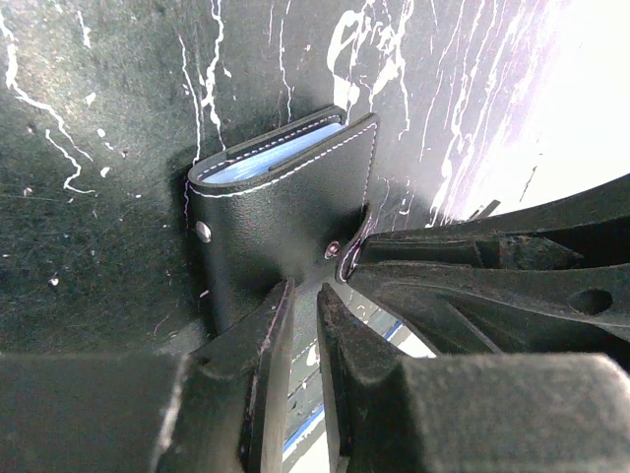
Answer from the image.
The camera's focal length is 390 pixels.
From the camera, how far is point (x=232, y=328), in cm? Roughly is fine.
About 10 cm.

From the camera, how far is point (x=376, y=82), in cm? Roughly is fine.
About 16 cm.

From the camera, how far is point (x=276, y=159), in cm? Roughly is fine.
About 12 cm.

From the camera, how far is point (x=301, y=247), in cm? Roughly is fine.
About 14 cm.

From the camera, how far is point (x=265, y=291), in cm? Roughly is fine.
About 14 cm.

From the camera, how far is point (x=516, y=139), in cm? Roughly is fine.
About 44 cm.

